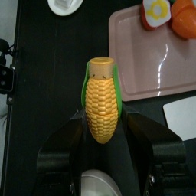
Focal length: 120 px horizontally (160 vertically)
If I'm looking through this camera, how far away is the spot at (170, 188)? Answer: 64 mm
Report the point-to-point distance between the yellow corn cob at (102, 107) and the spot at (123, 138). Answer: 135 mm
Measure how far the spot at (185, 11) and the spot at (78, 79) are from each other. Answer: 223 mm
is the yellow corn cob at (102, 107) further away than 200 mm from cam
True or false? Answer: false
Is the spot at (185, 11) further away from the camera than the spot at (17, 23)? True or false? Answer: false
